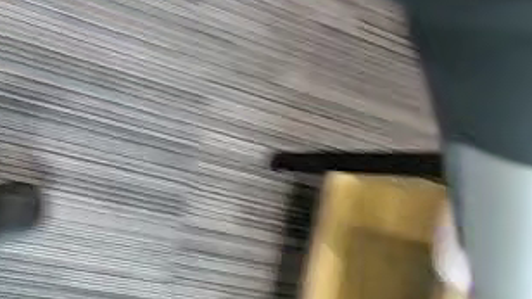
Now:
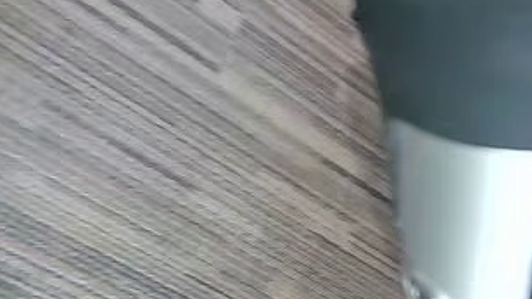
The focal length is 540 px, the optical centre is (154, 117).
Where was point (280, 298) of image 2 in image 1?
[292, 85]
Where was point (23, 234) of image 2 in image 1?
[44, 64]
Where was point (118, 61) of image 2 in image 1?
out of view
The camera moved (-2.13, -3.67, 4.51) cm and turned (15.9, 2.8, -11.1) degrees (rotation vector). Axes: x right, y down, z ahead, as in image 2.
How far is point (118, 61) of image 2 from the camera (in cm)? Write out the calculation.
Same point in image 1: out of view, so can't triangulate
Depth ≈ 64.8 cm
